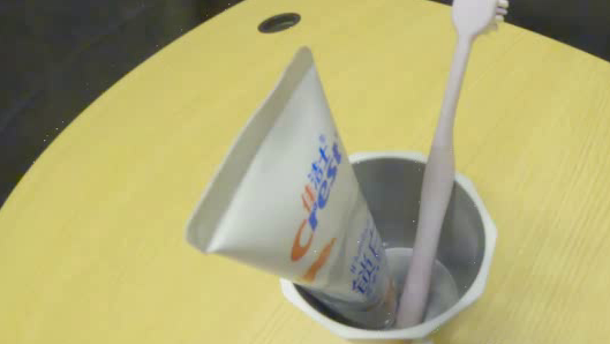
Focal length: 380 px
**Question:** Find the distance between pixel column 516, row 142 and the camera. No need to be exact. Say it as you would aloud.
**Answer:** twelve inches

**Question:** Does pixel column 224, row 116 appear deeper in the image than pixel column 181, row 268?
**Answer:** yes

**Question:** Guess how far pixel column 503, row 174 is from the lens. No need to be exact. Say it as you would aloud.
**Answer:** eleven inches

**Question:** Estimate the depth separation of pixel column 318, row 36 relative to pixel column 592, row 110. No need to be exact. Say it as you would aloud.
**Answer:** seven inches

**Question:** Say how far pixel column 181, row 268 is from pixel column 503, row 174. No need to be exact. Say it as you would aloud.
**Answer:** twelve inches

